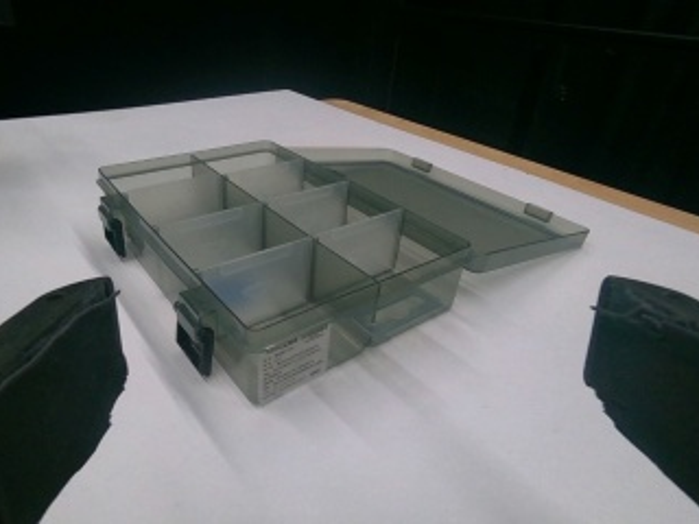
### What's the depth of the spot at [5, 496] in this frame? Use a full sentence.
The spot at [5, 496] is at a depth of 5.5 cm.

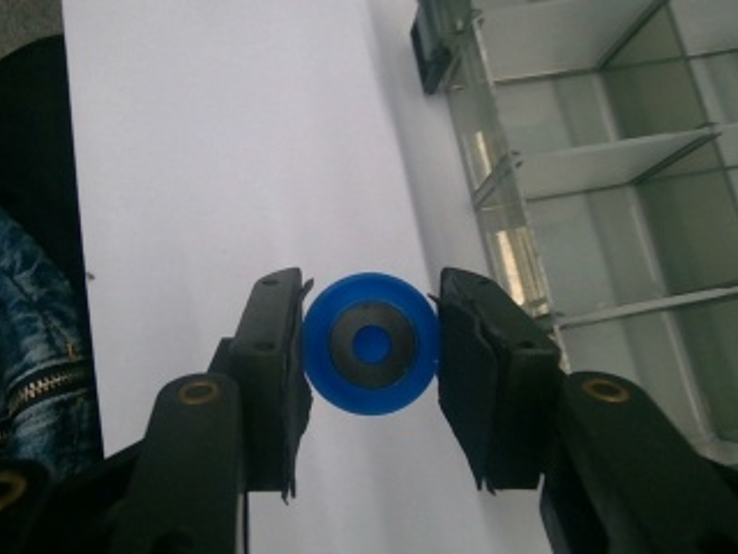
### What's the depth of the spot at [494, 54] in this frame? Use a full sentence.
The spot at [494, 54] is at a depth of 17.9 cm.

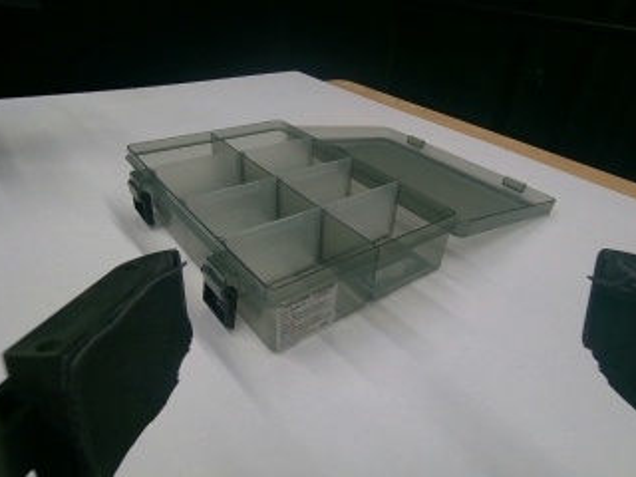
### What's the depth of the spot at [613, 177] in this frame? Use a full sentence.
The spot at [613, 177] is at a depth of 44.0 cm.

